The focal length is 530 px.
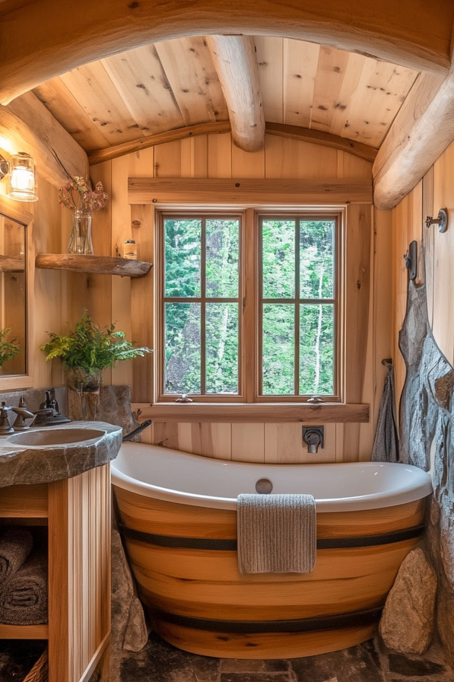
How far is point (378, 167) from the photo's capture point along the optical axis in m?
2.91

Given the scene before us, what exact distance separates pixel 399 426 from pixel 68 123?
2.37 metres

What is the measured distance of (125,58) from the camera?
239cm

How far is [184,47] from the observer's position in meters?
2.36

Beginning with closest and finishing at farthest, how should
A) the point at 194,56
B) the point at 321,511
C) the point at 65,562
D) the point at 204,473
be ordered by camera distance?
the point at 65,562 < the point at 321,511 < the point at 194,56 < the point at 204,473

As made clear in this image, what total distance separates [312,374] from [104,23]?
6.65 ft

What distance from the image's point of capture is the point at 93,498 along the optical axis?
1.84 metres

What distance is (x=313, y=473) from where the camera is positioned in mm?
2919

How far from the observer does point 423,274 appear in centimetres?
254

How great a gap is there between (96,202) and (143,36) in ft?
3.62

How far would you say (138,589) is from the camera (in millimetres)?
2270

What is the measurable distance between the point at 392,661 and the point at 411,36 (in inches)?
89.6

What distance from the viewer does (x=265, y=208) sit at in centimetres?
319

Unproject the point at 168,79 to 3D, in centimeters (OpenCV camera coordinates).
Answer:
(-27, -121, 261)

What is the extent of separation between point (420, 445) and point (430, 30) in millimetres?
1703

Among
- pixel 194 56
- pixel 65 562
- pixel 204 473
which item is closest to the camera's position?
pixel 65 562

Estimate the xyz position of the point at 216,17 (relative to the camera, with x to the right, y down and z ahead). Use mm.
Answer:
(-30, -1010, 1764)

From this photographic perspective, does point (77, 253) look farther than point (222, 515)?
Yes

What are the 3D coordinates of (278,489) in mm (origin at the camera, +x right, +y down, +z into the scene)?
(292, 835, 2916)

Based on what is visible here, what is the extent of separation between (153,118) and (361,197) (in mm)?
1216

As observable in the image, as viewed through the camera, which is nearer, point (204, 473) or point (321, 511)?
point (321, 511)

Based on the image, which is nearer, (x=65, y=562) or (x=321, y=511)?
(x=65, y=562)

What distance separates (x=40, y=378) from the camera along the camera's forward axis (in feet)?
8.60
